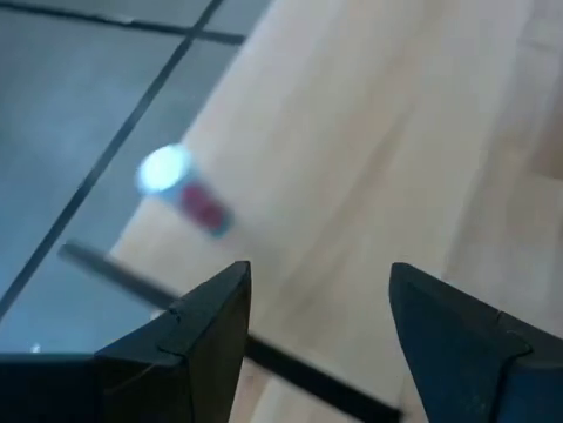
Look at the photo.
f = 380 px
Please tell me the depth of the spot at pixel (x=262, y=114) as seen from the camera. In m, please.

0.267

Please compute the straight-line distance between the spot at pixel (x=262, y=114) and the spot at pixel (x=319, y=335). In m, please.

0.154

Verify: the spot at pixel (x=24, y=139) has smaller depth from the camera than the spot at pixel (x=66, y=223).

no

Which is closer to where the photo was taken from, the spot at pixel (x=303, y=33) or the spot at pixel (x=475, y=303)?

spot at pixel (x=475, y=303)

